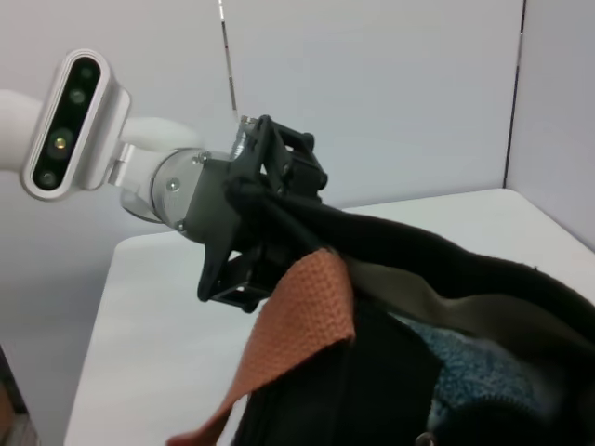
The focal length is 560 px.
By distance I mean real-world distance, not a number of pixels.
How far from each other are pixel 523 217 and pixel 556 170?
0.076 metres

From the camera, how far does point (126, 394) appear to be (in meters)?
0.523

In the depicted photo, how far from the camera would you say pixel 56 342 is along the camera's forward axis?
877 millimetres

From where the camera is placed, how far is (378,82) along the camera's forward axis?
78.4 cm

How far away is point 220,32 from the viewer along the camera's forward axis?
716 mm

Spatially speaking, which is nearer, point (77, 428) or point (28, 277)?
point (77, 428)

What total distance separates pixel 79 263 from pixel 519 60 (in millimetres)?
692

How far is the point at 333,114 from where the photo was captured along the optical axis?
0.794 metres

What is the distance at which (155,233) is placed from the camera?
0.812 meters

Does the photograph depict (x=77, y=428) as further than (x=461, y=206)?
No

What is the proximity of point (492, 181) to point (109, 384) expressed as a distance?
24.94 inches

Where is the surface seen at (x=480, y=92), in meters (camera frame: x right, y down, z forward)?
(0.254, -0.191, 0.817)

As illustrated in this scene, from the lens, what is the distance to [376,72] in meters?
0.777

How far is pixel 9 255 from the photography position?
2.611 ft

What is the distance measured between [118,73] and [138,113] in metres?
0.055

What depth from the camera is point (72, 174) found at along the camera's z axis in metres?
0.327

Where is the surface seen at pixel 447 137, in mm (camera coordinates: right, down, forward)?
(214, -129, 842)

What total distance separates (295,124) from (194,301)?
292mm

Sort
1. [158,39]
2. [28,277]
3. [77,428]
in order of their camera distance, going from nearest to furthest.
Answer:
[77,428] → [158,39] → [28,277]

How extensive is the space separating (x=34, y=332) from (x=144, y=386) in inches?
16.44

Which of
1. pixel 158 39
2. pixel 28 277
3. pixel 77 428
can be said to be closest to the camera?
pixel 77 428

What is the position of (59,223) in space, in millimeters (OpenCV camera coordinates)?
(-339, -1, 789)

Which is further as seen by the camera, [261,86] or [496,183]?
[496,183]
